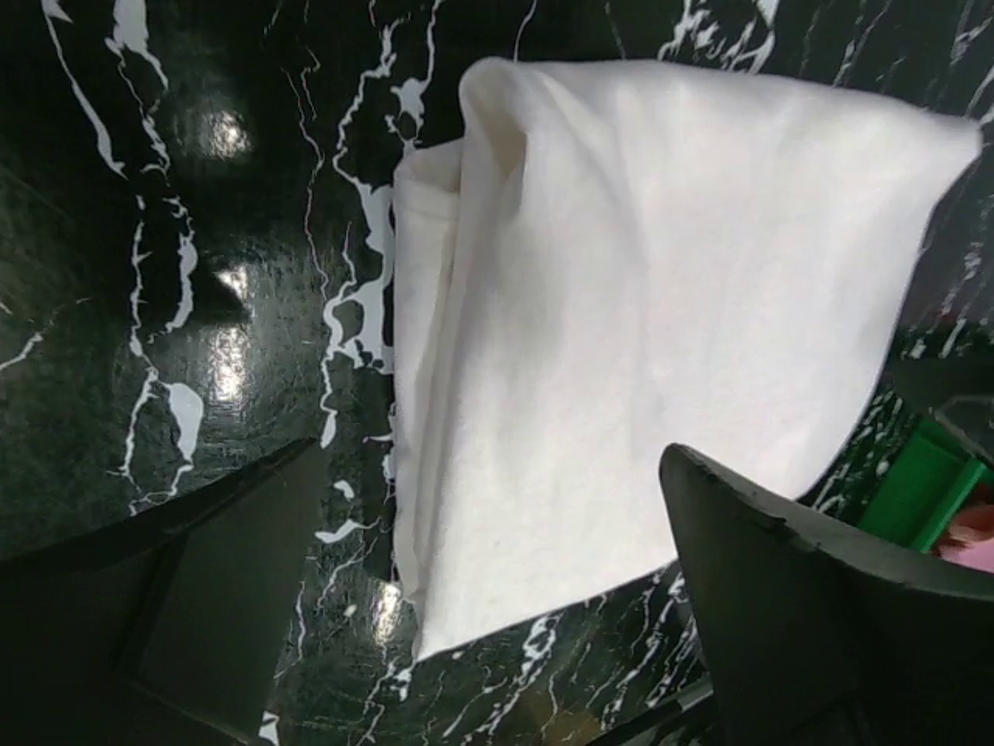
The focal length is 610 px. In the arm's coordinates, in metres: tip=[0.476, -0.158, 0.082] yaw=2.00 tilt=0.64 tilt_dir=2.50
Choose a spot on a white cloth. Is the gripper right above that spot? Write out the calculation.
White cloth: at (654, 255)
Spot straight below the gripper: (393, 356)
Gap right in the picture ≈ 0.086 m
Gap up in the picture ≈ 0.024 m
Picture right, in the arm's axes = (cos(yaw), sin(yaw)) = (cos(2.00), sin(2.00)) = (-0.416, 0.909)
Picture up, in the arm's axes = (-sin(yaw), cos(yaw)) = (-0.909, -0.416)
Move = gap right · picture right + gap up · picture up = 0.086 · (-0.416, 0.909) + 0.024 · (-0.909, -0.416) = (-0.058, 0.068) m
Target = tip + move = (0.476, -0.158) + (-0.058, 0.068) = (0.418, -0.090) m
Distance to move = √((-0.058)² + 0.068²) = 0.089 m
Lined up (within 0.02 m)? 0.089 ≥ 0.02, so no
